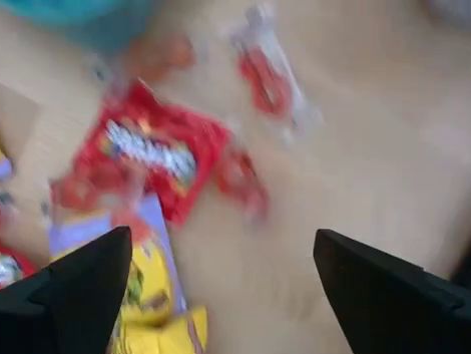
If the light teal bin seen at [100, 23] were pushed directly away from the centre of the photo, which way would it move in the image, left or right?
left
Looking from the bottom of the picture upward, is the yellow candy packet seen at [171, 342] seen earlier than the red crinkled packet seen at [167, 138]?
yes
Suppose you stand behind the camera facing the same way. Which shoulder, left or right, is the light teal bin seen at [100, 23] closer to?
left
